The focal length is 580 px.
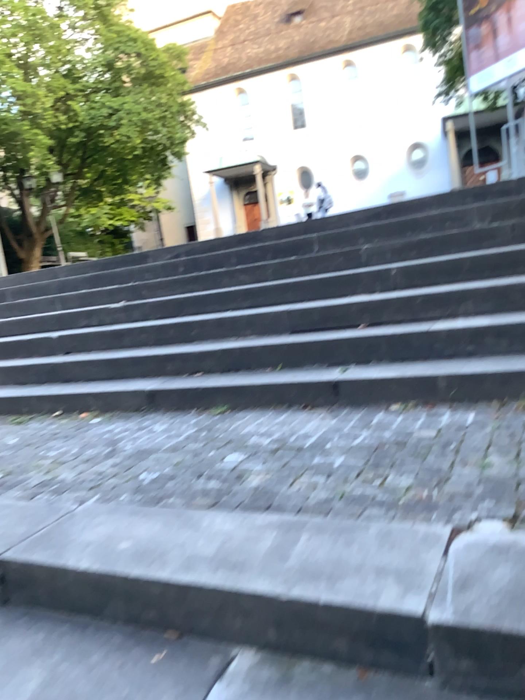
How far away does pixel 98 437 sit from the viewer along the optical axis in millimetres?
2951

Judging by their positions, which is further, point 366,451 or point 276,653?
point 366,451

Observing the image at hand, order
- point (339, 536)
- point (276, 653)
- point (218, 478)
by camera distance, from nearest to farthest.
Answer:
point (276, 653)
point (339, 536)
point (218, 478)

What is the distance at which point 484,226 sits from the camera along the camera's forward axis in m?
3.61

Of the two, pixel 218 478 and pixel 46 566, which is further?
pixel 218 478

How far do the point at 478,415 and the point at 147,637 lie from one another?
152cm

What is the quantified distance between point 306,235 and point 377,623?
3.66 metres

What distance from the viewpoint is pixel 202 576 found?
1380 millimetres

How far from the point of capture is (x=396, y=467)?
1931 millimetres

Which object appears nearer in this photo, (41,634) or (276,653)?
(276,653)

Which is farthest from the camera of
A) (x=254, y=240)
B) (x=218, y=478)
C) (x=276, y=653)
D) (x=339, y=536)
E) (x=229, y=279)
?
(x=254, y=240)

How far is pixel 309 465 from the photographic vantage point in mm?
2090

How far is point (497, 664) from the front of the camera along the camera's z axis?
1.03 meters

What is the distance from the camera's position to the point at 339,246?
4.27m

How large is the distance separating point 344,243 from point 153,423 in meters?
2.03

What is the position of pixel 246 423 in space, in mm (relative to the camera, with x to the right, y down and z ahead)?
(-76, 407, 2887)

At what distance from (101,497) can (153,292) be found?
2.76m

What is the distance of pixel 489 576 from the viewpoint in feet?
3.94

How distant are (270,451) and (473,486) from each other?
0.87 meters

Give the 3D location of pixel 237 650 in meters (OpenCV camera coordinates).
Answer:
(-0.05, 0.69, 1.30)

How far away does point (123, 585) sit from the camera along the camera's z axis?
56.2 inches

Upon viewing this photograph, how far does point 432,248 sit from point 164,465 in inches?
89.9

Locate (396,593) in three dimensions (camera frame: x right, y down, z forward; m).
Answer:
(0.28, 0.52, 1.20)
